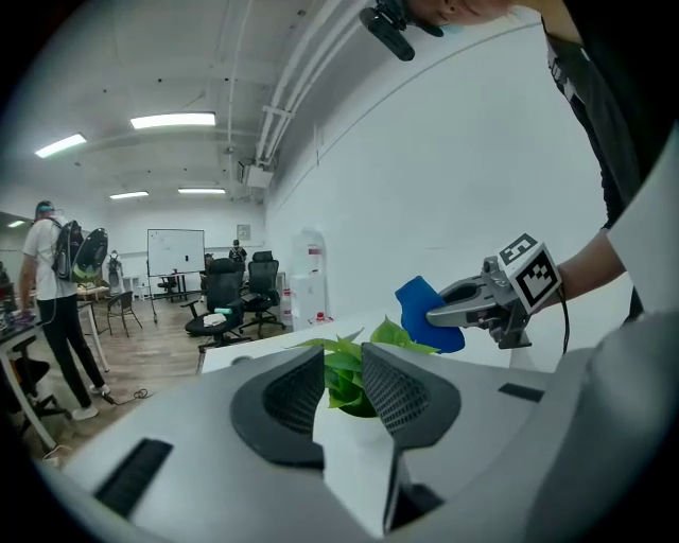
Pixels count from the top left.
Point 204,269 lies at roughly 2.8 m from the camera.
Point 408,240 is at a depth of 0.8 m.
Measured from the camera, point 379,181 is 1.0 m away.
